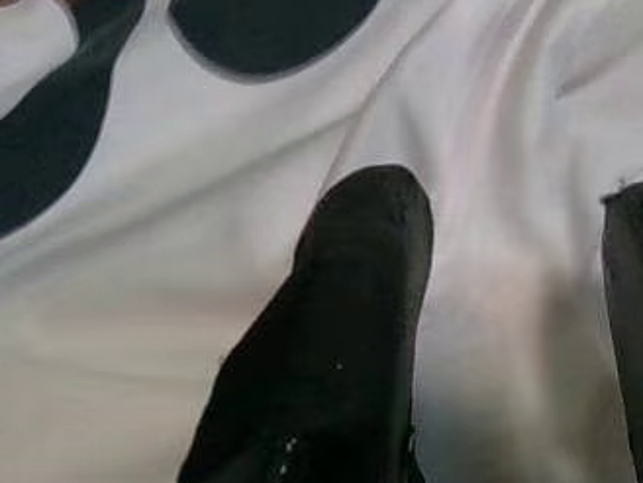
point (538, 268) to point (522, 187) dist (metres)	0.016
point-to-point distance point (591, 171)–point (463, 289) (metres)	0.031
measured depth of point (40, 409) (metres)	0.156
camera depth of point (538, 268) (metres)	0.127
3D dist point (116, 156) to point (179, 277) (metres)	0.042
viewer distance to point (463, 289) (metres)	0.130
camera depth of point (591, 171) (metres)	0.133
